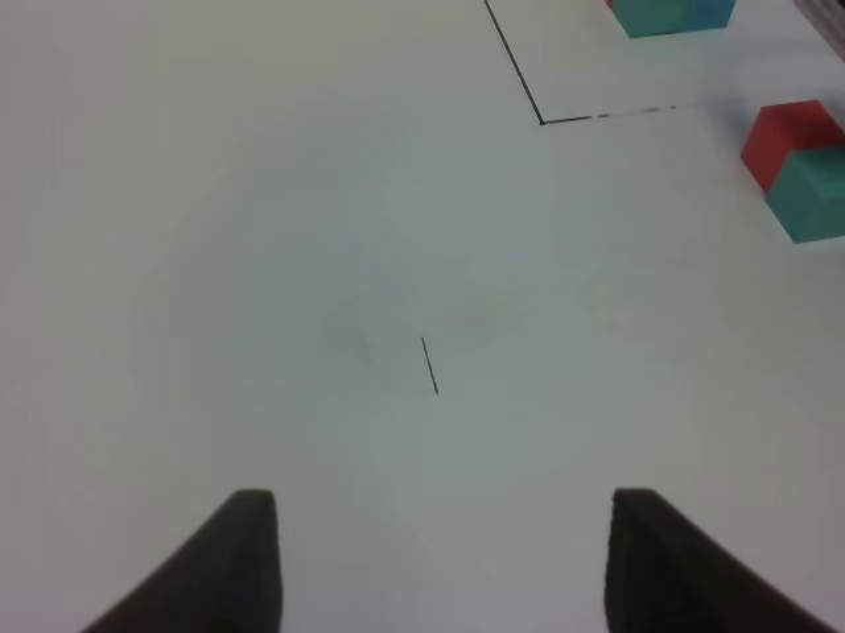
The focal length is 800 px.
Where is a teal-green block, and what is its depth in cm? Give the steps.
Location: (806, 198)
Edge pixels: (805, 149), (805, 241)
Size in pixels = 241 − 149 = 92 px
Physical size ≈ 5.3 cm
Distance from the camera = focal length × physical size / size in pixels = 800 × 5.3 / 92 = 46.1 cm
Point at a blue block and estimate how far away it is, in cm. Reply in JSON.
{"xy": [703, 19], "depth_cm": 59.6}
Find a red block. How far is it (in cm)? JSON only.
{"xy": [784, 128], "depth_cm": 48.2}
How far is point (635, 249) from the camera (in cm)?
46.8
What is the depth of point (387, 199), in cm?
49.1
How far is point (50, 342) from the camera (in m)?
0.43
